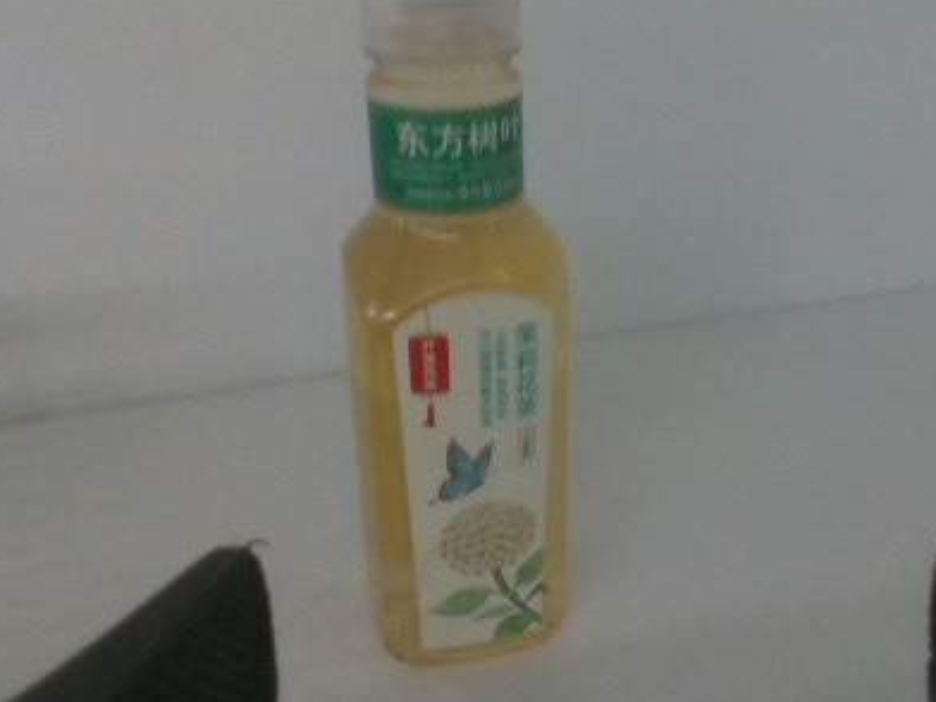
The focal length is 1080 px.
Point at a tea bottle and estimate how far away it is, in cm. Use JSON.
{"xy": [454, 318], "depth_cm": 28.4}
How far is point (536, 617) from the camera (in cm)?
34.3
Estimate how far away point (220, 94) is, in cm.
43.7
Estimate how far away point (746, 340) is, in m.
0.552
